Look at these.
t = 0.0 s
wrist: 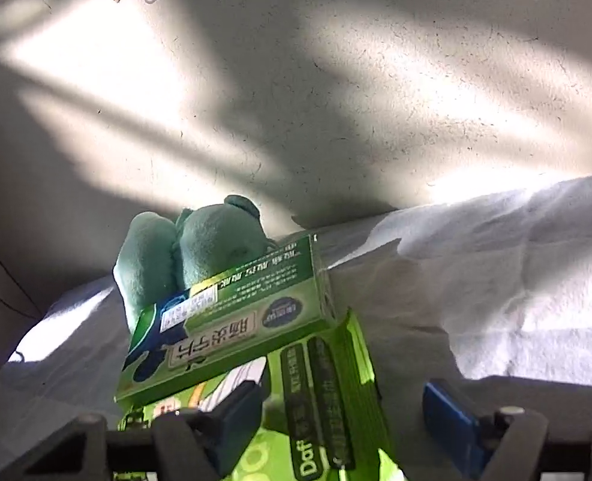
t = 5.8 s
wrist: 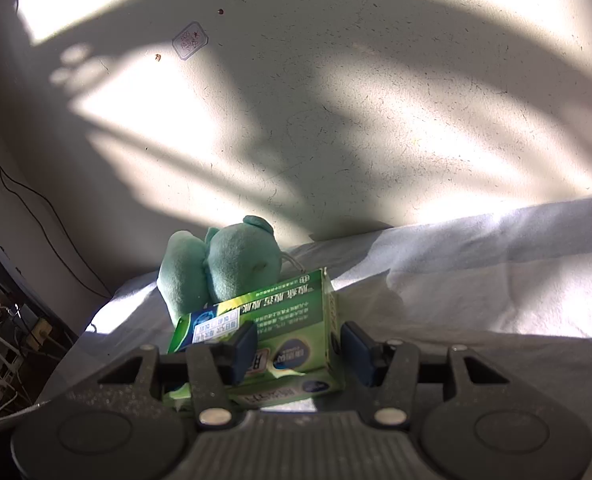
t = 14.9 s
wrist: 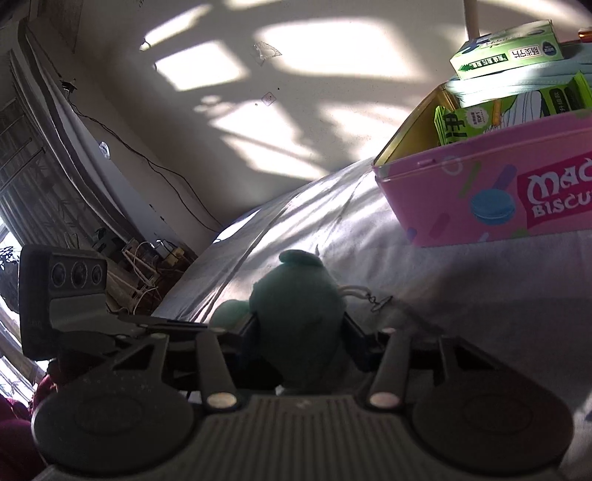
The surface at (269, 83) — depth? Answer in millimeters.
492 mm.
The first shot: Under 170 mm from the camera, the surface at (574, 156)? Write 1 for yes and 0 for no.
0
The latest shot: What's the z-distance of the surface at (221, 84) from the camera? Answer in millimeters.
539 mm.
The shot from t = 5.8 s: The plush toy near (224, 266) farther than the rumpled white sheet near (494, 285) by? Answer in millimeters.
76 mm.
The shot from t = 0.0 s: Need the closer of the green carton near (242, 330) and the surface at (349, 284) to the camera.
The green carton near (242, 330).
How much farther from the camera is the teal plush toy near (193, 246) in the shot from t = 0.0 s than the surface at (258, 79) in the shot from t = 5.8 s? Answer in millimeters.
78 mm.
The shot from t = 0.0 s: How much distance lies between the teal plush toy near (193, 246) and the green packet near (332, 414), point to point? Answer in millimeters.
162 mm.
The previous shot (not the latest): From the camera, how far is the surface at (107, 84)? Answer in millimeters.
239 mm.
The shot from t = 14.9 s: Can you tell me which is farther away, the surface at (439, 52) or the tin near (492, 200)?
The surface at (439, 52).
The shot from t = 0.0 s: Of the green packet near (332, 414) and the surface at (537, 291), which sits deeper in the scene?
The surface at (537, 291).
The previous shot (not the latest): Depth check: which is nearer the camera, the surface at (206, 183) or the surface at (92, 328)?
The surface at (206, 183).
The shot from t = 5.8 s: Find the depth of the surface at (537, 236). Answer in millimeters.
145 mm.
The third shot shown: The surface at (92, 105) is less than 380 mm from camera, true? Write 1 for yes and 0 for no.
0
